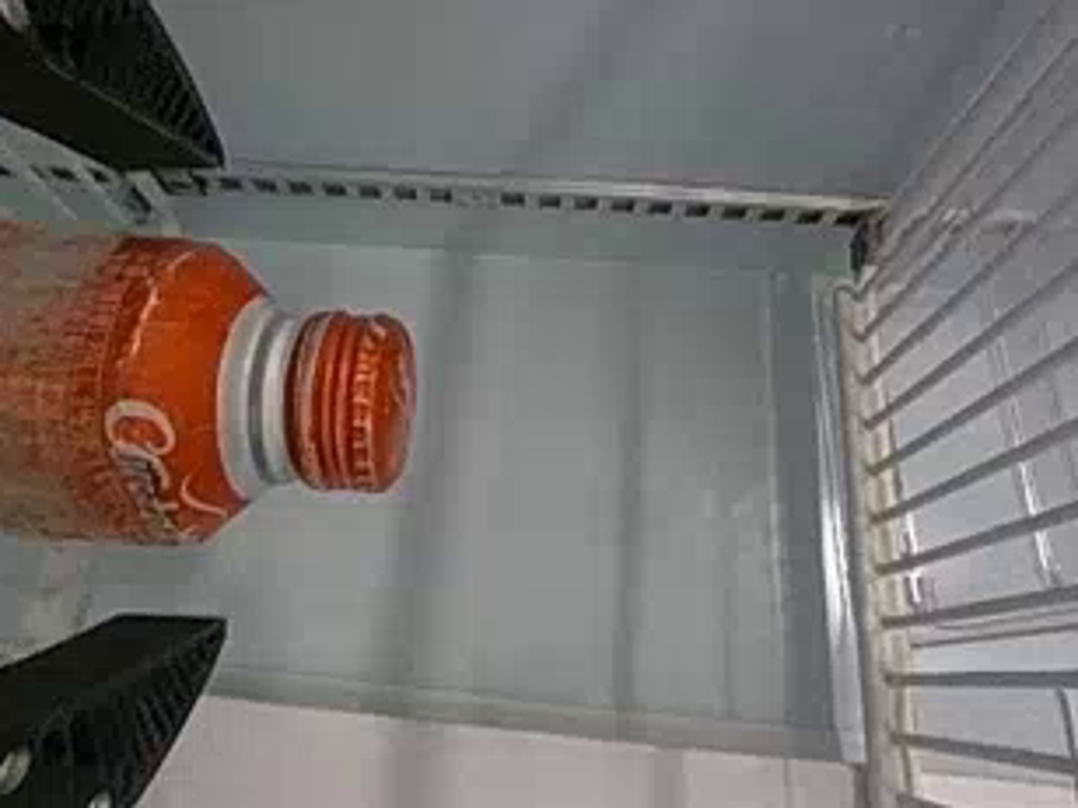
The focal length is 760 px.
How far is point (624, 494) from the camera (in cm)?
29.3
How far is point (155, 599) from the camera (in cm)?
28.3
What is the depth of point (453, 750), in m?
0.245
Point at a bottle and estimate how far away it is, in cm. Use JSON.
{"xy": [103, 393], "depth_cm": 13.4}
